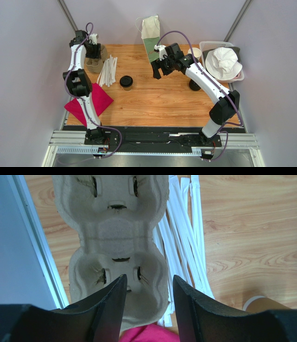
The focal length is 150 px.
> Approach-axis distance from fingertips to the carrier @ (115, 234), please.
about 34 mm
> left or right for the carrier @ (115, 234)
left
